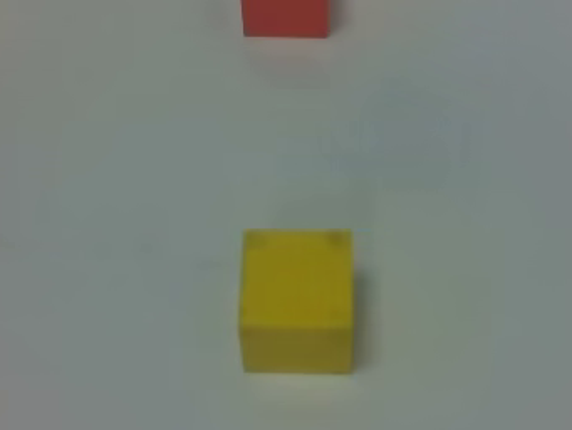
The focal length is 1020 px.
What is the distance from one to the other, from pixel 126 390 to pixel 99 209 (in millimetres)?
84

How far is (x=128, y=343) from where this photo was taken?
0.39 meters

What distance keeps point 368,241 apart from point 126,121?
0.12 meters

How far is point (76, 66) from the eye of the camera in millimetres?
471

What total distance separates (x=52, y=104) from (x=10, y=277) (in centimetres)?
9.1

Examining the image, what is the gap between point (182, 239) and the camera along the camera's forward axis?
0.41 m

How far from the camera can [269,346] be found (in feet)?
1.19

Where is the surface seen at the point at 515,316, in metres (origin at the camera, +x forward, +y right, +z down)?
(0.393, 0.088, 0.039)

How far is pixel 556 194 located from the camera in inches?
16.77

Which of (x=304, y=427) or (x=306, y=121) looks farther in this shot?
(x=306, y=121)

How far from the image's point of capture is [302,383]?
1.239 feet

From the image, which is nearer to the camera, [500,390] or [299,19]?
[500,390]

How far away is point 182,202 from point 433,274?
0.354 feet

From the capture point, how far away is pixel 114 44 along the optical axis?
0.48 meters

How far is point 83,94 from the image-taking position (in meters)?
0.46

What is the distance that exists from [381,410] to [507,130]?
0.477ft

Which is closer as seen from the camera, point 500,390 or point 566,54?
point 500,390

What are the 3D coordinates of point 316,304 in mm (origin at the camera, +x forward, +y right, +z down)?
(352, 10, 31)

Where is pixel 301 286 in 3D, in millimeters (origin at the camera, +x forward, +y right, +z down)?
(356, 5, 25)

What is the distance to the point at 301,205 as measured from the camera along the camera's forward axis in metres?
0.42

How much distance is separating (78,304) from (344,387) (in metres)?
0.11
